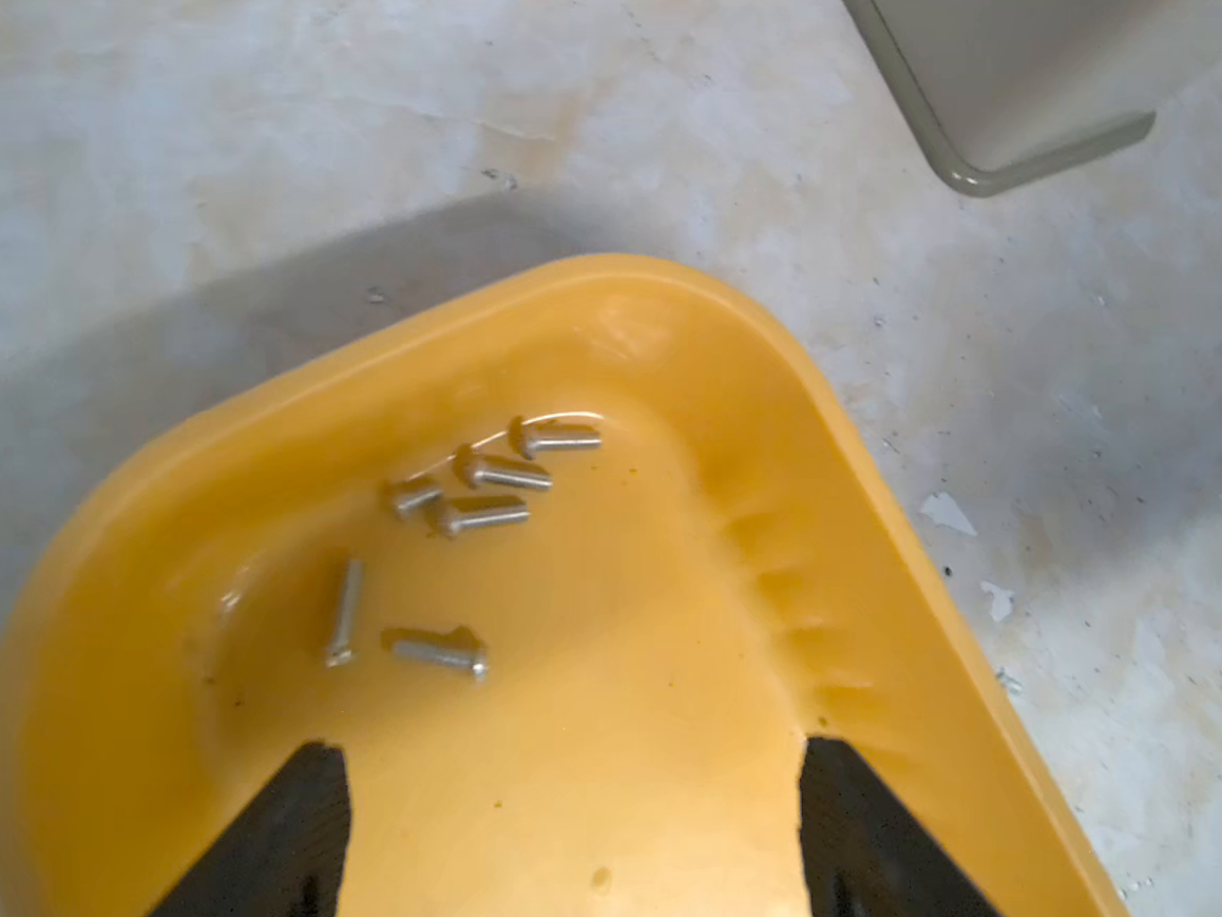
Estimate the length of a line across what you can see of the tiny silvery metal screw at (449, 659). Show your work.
Real size: about 2.4 cm
Endpoints: (393, 653), (486, 664)
Apparent size = sqrt((486 - 393)^2 + (664 - 653)^2) = 94 px
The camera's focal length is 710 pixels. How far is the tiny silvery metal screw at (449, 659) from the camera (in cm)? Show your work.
Depth = focal length * real size / apparent size = 710 * 2.4 / 94 = 18.1 cm
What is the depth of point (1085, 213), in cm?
28.5
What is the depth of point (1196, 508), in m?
0.25
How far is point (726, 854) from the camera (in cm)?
18.1
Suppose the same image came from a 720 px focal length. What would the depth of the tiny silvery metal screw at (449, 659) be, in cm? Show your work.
Depth = focal length * real size / apparent size = 720 * 2.4 / 94 = 18.4 cm
